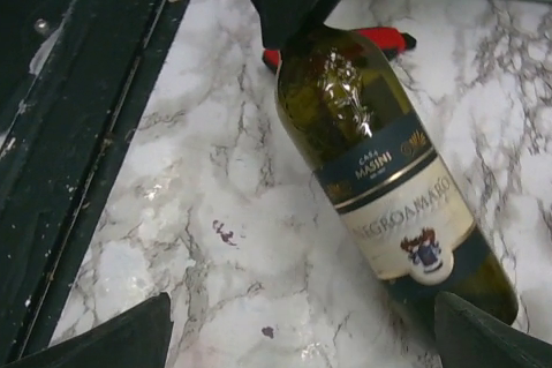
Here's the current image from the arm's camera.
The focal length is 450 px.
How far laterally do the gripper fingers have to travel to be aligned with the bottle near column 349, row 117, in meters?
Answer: It comes to 0.024 m to the right.
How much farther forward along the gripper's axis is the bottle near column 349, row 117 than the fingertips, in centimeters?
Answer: 13.2 cm in the pointing direction.
